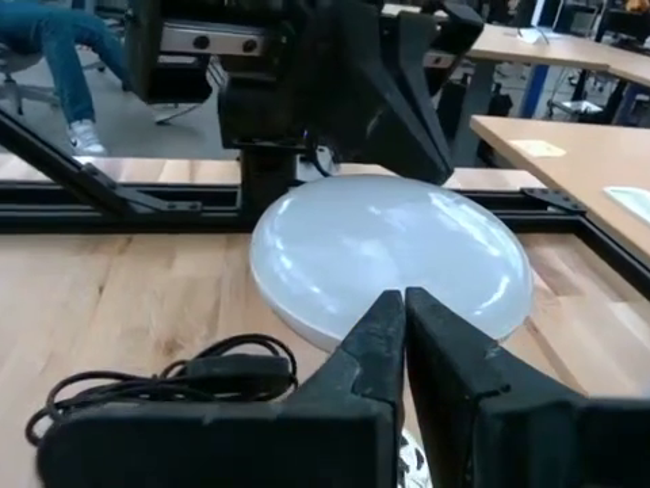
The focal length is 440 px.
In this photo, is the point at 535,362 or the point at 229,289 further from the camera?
the point at 229,289

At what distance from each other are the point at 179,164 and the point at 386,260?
0.475 m

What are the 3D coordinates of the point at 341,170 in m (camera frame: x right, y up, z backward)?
(0.024, 0.099, -0.591)

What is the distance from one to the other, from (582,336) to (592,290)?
7.8cm

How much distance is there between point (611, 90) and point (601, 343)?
3.123 meters

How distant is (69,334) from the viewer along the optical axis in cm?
31.6

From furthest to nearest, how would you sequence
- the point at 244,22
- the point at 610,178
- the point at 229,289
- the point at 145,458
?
the point at 610,178
the point at 229,289
the point at 244,22
the point at 145,458

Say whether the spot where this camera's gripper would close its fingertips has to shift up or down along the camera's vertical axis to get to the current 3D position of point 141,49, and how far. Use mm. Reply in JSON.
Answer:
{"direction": "up", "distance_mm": 85}

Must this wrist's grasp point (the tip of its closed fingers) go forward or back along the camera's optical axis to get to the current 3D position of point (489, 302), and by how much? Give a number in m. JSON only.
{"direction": "forward", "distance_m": 0.026}

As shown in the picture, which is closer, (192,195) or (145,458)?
(145,458)

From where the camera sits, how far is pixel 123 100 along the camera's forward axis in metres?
2.868

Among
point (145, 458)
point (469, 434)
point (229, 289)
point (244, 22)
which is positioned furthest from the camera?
point (229, 289)

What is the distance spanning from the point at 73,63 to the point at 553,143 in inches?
89.73

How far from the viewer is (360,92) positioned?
0.177 meters

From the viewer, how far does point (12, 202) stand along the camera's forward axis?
0.436 meters

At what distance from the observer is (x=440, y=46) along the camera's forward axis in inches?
9.54

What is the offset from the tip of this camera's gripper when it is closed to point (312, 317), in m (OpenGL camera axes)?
(-0.024, -0.004, -0.023)

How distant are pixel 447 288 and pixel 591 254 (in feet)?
1.342

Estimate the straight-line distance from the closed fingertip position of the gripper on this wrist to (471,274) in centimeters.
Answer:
4.5

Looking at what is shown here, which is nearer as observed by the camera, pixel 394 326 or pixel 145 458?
pixel 145 458

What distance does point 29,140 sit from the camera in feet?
1.217

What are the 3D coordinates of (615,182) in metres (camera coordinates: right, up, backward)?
(0.460, 0.098, -0.654)

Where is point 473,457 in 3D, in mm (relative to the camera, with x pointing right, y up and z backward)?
(21, -30, -61)

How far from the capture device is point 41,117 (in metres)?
2.490

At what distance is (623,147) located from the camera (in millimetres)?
818

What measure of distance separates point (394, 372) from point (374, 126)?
0.430 ft

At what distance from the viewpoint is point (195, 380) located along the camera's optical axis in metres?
0.261
